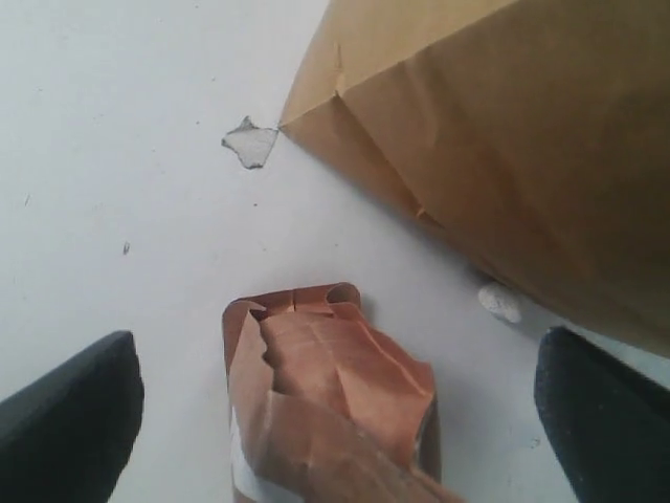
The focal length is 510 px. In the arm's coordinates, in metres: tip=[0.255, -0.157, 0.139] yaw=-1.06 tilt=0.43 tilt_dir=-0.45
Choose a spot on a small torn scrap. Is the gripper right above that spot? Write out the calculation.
Small torn scrap: at (252, 141)
Where the gripper would land: (242, 268)
Offset right in the image ≈ 0.006 m
Offset up in the image ≈ 0.056 m
Image right, in the arm's axes = (cos(yaw), sin(yaw)) = (cos(-1.06), sin(-1.06)) = (0.489, -0.872)
Image up, in the arm's axes = (-sin(yaw), cos(yaw)) = (0.872, 0.489)
Move = offset right * image right + offset up * image up = 0.006 * (0.489, -0.872) + 0.056 * (0.872, 0.489) = (0.052, 0.022) m
New position = tip + move = (0.255, -0.157) + (0.052, 0.022) = (0.307, -0.135) m
Length of the move = sqrt(0.052^2 + 0.022^2) = 0.056 m
Lined up (within 0.02 m)? 0.056 >= 0.02, so no
